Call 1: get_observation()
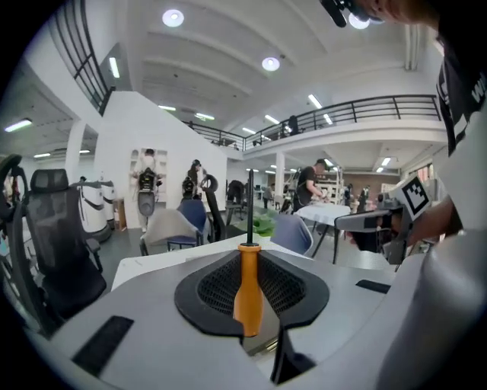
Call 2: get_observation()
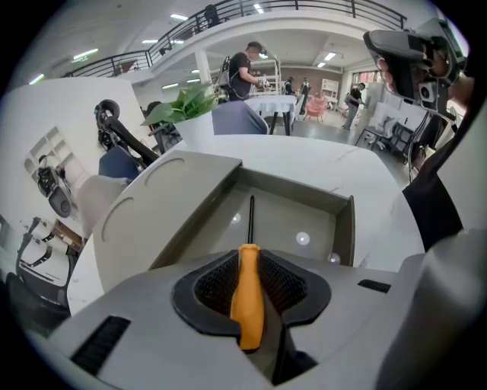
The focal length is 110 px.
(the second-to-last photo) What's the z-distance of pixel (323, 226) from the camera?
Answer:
Around 1.59m
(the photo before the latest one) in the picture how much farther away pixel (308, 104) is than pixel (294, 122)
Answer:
Around 0.65m
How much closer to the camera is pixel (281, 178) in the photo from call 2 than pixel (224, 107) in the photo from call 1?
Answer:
5.35m
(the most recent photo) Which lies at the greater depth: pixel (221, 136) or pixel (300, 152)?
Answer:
Pixel (221, 136)
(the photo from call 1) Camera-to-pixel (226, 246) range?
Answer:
Around 0.55m
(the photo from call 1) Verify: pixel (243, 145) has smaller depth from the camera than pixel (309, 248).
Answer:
No
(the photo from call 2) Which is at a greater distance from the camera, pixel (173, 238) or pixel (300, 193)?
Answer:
Pixel (300, 193)
